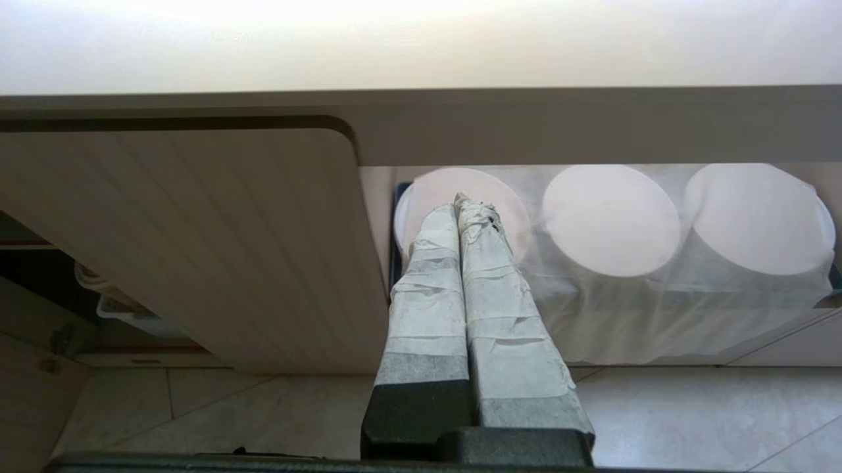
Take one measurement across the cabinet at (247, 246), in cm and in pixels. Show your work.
Physical size ≈ 37.1 cm
Edges: (58, 246), (373, 246)
Size in the image = 373 - 58 = 315 px
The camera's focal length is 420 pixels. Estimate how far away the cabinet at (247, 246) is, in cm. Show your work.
Depth = focal length * physical size / size in the image = 420 * 37.1 / 315 = 49.5 cm
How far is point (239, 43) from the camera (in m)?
0.330
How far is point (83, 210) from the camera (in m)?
0.423
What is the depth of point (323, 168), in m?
0.370
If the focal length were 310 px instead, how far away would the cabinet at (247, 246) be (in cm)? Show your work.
Depth = focal length * physical size / size in the image = 310 * 37.1 / 315 = 36.5 cm
